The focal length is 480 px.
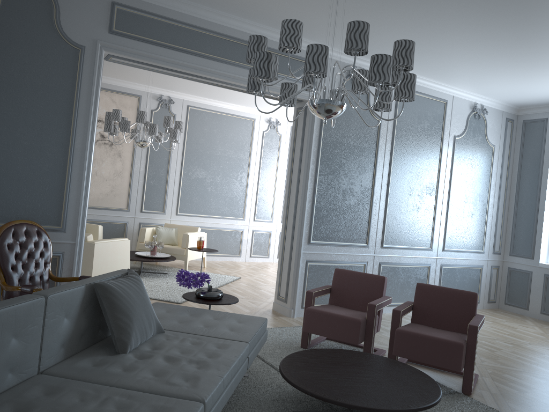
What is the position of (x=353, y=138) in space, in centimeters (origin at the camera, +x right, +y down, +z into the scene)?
(84, -63, 507)

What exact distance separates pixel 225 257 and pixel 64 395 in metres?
6.71

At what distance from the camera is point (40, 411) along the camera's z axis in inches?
61.8

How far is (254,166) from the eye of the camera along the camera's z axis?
8.60 meters

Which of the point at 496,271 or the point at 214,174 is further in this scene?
the point at 214,174

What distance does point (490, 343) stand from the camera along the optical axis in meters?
4.58

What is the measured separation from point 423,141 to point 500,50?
4.78 ft

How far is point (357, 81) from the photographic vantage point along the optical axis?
3109 mm

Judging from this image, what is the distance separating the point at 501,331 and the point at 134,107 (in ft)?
19.5

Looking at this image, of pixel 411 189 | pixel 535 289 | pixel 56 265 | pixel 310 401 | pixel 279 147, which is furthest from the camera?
pixel 279 147

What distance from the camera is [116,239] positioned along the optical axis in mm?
5150

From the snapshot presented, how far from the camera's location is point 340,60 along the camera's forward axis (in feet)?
16.2

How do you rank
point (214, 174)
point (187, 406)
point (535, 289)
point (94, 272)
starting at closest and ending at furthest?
point (187, 406), point (94, 272), point (535, 289), point (214, 174)

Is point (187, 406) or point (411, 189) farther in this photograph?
point (411, 189)

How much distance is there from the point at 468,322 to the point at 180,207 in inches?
213

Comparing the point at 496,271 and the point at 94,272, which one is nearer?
the point at 94,272

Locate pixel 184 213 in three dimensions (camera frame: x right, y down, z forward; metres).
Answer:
(-1.51, 0.26, 7.97)

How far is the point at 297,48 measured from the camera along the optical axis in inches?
97.4

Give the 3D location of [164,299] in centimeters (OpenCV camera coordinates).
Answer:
(-115, 105, 494)

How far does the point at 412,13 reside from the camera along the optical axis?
12.4ft

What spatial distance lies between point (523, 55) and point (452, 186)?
6.19ft

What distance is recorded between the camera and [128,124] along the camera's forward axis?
5747mm

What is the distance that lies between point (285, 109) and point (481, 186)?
3.53 meters
